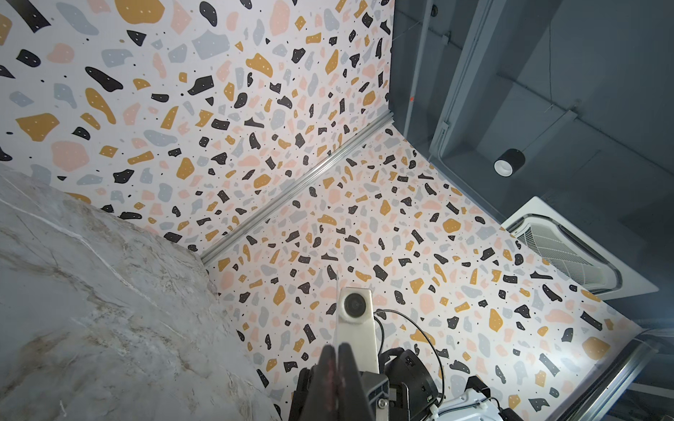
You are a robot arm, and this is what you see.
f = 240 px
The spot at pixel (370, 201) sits 94.2 cm from the camera.
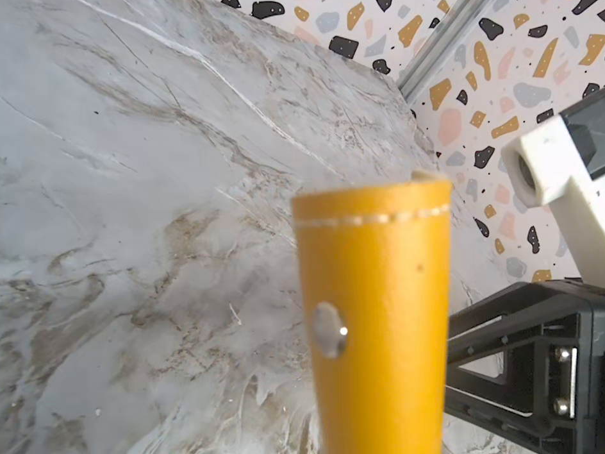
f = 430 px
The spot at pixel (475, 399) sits 17.5 cm from the camera.
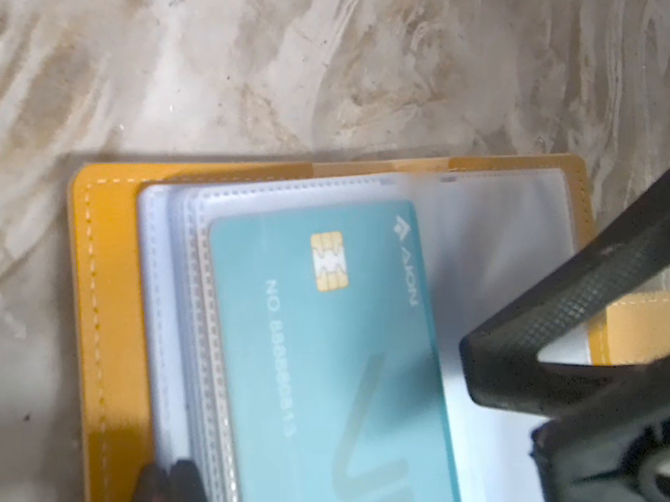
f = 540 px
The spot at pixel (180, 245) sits 9.7 cm from the camera.
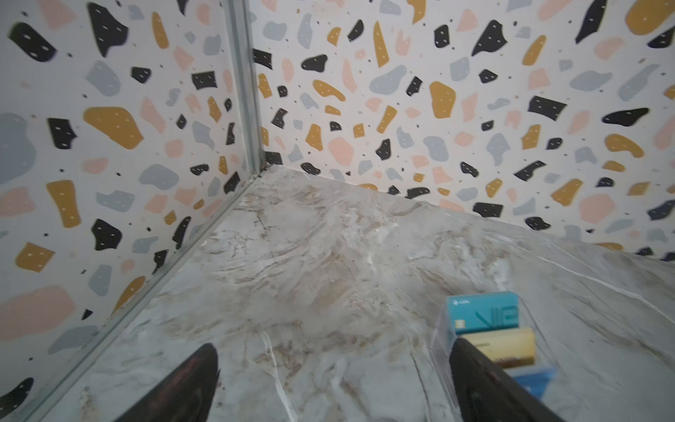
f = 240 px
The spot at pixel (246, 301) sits 31.3 cm from the camera.
